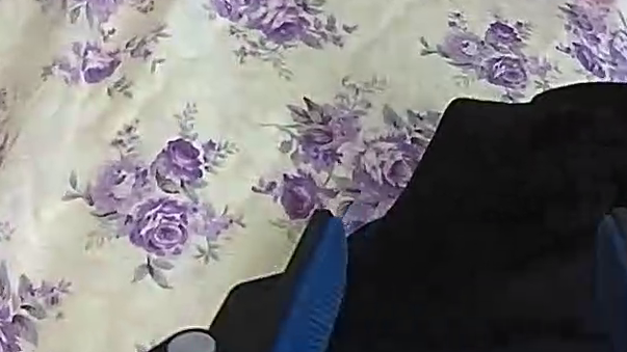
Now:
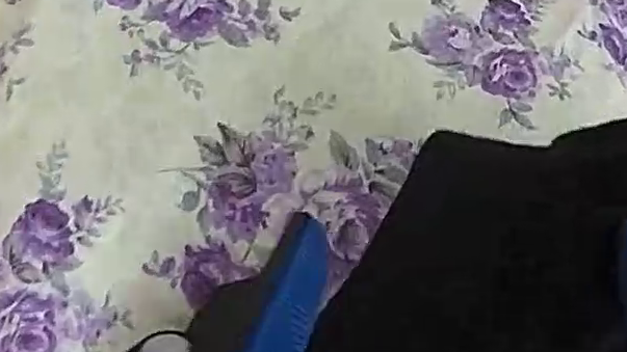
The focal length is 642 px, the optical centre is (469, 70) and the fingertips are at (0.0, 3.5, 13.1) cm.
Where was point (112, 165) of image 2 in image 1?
[230, 120]
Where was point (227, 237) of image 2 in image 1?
[313, 169]
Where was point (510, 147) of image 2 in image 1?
[507, 106]
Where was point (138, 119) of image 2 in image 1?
[247, 92]
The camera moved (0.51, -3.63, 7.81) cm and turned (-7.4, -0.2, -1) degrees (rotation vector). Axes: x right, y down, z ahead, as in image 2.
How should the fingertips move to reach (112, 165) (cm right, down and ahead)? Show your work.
In image 1: (230, 120)
Lens distortion: large, but it has little effect on this depth
With the camera's turn undone = (230, 120) rotated by (7.4, 0.2, 1) degrees = (233, 33)
Shift in y = 33 - 165 = -132 px
Pixels from centre = 33 - 70 = -37 px
Depth = (focal length * move down - pixels from centre * move ahead) / shift = (642 * (-3.63) - (-37) * 7.81) / (-132) = (-2330.46 - (-288.97)) / (-132) = -2041.49 / (-132) = 15.5 cm
Right of the camera ~ -9.8 cm
Down from the camera ~ 2.6 cm
From the fingertips = (right, down, depth) - fingertips = (-9.8, 2.6, 15.5) - (0.0, 3.5, 13.1) = (-9.8, -0.9, 2.4) cm
Between the fingers? no
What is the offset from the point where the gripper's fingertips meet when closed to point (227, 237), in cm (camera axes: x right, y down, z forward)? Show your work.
In image 1: (313, 169)
Lens distortion: large, but it has little effect on this depth
With the camera's turn undone = (313, 169) rotated by (7.4, 0.2, 1) degrees = (316, 83)
Shift in y = 83 - 237 = -154 px
Pixels from centre = 83 - 70 = 13 px
Depth = (focal length * move down - pixels from centre * move ahead) / shift = (642 * (-3.63) - 13 * 7.81) / (-154) = (-2330.46 - 101.53) / (-154) = -2431.99 / (-154) = 15.8 cm
Right of the camera ~ -6.4 cm
Down from the camera ~ 4.4 cm
From the fingertips = (right, down, depth) - fingertips = (-6.4, 4.4, 15.8) - (0.0, 3.5, 13.1) = (-6.4, 0.9, 2.7) cm
Between the fingers? no
